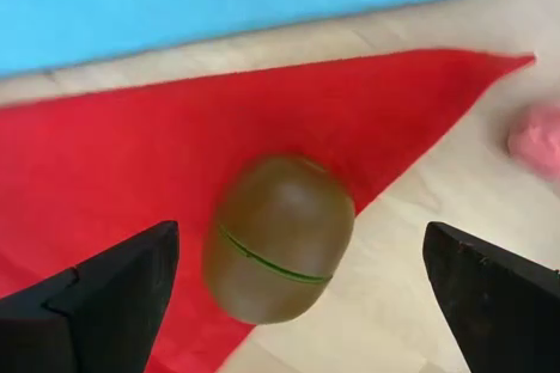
[request] How wide should I open the fingers to get around the brown fruit located at 278,238?
[reply] About 46 mm.
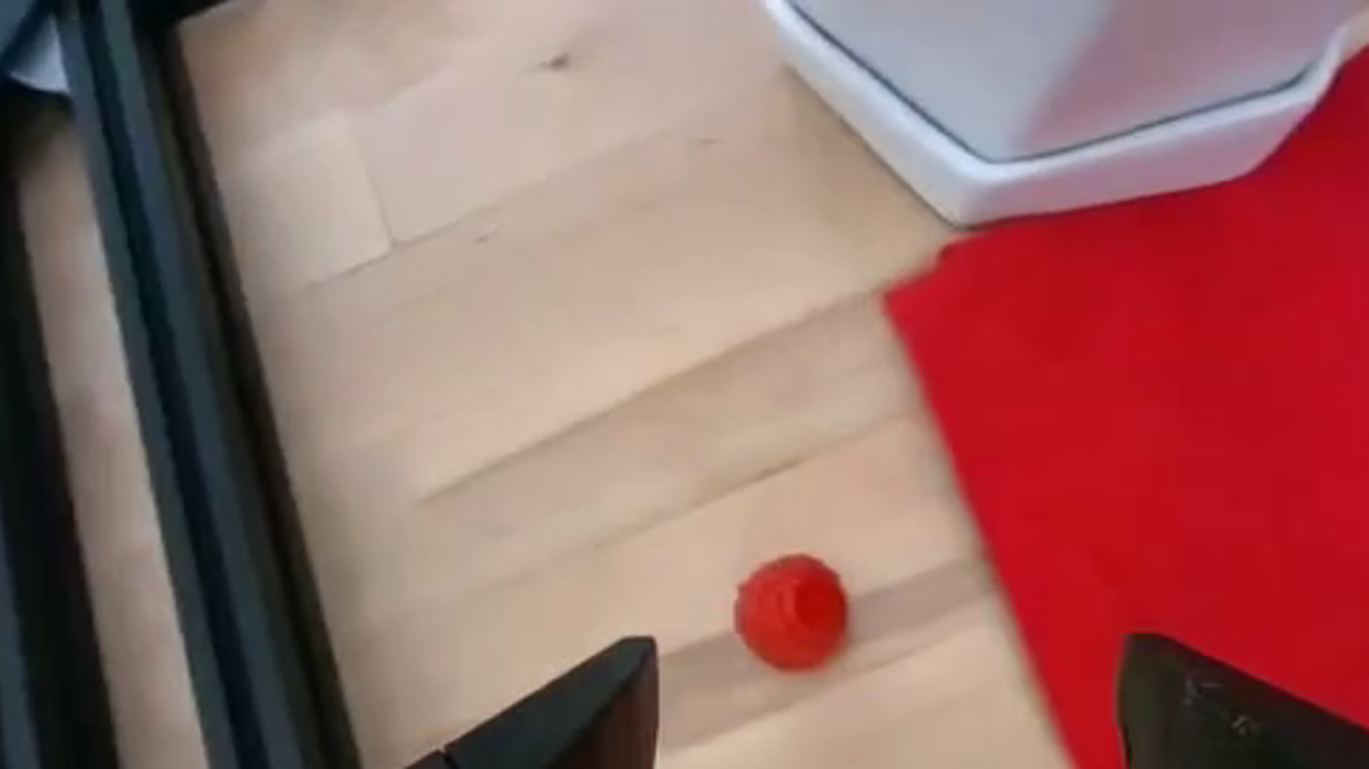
[request] How wide should I open the fingers to get around the small red ball located at 793,612?
[reply] About 22 mm.
